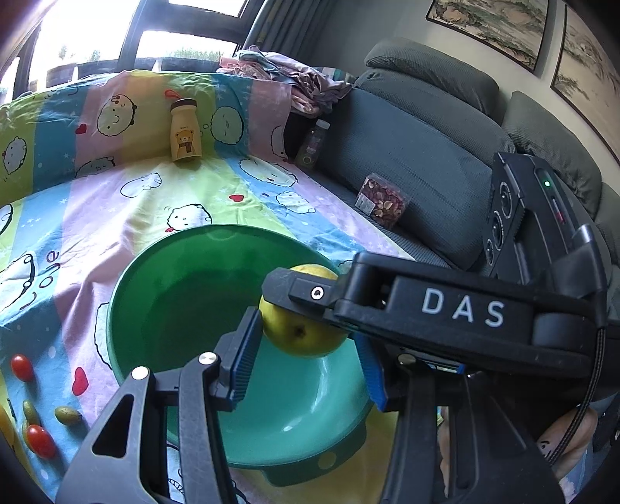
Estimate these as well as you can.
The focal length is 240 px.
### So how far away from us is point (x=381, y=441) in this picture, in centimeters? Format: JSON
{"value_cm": 16.9}

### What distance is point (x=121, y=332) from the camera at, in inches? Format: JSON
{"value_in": 4.5}

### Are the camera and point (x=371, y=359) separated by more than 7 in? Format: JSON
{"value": false}

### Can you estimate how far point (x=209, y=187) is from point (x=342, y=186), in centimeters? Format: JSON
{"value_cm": 41.4}

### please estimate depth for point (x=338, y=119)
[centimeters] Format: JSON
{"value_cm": 66.7}

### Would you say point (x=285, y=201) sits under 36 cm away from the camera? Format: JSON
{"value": false}

